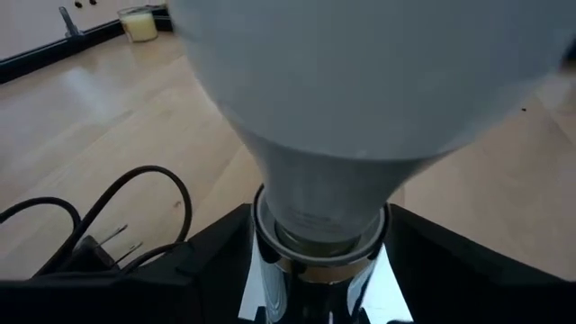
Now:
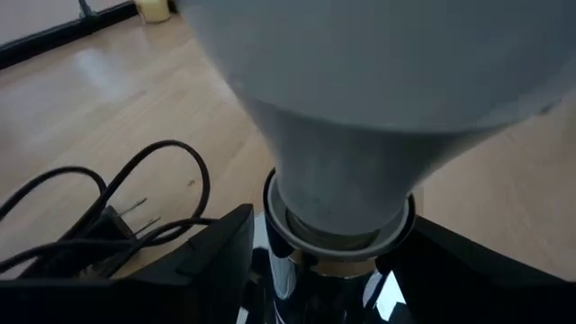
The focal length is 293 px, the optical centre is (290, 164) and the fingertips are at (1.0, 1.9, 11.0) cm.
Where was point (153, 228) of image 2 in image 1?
[136, 255]
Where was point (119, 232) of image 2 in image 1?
[100, 262]
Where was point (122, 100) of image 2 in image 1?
[109, 120]
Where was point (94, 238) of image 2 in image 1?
[75, 271]
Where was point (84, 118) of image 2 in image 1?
[69, 139]
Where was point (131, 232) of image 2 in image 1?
[113, 261]
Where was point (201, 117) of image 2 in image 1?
[185, 138]
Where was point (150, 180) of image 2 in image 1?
[131, 206]
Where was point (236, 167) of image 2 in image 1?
[222, 186]
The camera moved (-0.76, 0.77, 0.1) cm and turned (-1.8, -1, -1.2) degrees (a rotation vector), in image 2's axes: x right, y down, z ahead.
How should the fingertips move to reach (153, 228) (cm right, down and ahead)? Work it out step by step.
Match in image 1: (136, 255)
Lens distortion: small
Corrected for the turn = (136, 255) rotated by (1.8, 1, 1.2) degrees = (142, 241)
Shift in y = 241 - 228 = 13 px
Pixels from centre = 241 - 164 = 77 px
Depth = (focal length * move down - pixels from centre * move ahead) / shift = (293 * 0.77 - 77 * 0.1) / 13 = (225.61 - 7.7) / 13 = 217.91 / 13 = 16.8 cm
Right of the camera = (x - centre x) * depth / focal length = (153 - 290) * 16.8 / 293 = -7.9 cm
Down from the camera = (y - centre y) * depth / focal length = (228 - 164) * 16.8 / 293 = 3.7 cm
From the fingertips = (right, down, depth) - fingertips = (-7.9, 3.7, 16.8) - (1.0, 1.9, 11.0) = (-8.9, 1.8, 5.8) cm
Between the fingers? no
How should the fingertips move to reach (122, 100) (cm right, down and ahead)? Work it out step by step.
Match in image 1: (109, 120)
Lens distortion: small
Corrected for the turn = (109, 120) rotated by (1.8, 1, 1.2) degrees = (116, 107)
Shift in y = 107 - 100 = 7 px, too small to triangulate
Depth by eye: about 28.8 cm
Right of the camera: about -16.7 cm
Down from the camera: about -6.4 cm
From the fingertips = (right, down, depth) - fingertips = (-16.7, -6.4, 28.8) - (1.0, 1.9, 11.0) = (-17.7, -8.3, 17.8) cm
Between the fingers? no
